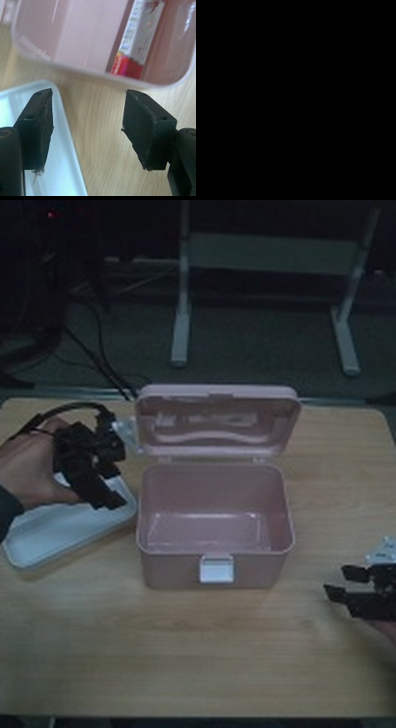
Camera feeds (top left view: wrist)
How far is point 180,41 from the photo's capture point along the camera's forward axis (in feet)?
0.561

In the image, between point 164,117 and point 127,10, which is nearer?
point 164,117

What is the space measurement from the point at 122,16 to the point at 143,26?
1.47 inches

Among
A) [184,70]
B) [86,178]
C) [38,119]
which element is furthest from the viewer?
[86,178]

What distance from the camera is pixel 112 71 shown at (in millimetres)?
280

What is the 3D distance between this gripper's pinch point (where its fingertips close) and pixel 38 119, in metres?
0.044

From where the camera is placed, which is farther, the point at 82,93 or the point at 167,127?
the point at 82,93

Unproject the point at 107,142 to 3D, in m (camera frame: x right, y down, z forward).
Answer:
(0.014, 0.069, 0.279)

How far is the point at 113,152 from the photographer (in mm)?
279

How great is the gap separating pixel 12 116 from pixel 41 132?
0.237 meters

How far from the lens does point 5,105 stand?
0.281 meters

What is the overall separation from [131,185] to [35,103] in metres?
0.245

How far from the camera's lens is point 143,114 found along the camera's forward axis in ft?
0.283

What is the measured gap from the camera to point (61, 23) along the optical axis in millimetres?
280

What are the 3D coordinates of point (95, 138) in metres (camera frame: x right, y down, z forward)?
(-0.005, 0.063, 0.279)

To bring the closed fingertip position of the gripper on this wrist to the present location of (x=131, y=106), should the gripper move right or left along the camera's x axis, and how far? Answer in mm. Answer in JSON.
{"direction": "right", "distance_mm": 24}

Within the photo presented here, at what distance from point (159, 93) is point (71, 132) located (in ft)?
0.482

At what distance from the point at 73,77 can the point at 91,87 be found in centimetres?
3.3

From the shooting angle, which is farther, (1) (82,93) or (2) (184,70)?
(1) (82,93)

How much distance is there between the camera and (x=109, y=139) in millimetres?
279

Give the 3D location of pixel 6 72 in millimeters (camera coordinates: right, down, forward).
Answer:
(-155, -44, 282)

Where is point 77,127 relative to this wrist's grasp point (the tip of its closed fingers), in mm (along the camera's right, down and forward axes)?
(-27, 40, 166)

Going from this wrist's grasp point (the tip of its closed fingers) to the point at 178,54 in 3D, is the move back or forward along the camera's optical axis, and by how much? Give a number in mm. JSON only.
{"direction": "forward", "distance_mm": 56}

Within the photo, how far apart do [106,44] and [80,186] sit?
22.7 cm

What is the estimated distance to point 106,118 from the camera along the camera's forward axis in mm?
280

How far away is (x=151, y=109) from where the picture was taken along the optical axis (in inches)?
3.32

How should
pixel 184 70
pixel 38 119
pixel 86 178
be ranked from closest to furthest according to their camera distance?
1. pixel 38 119
2. pixel 184 70
3. pixel 86 178
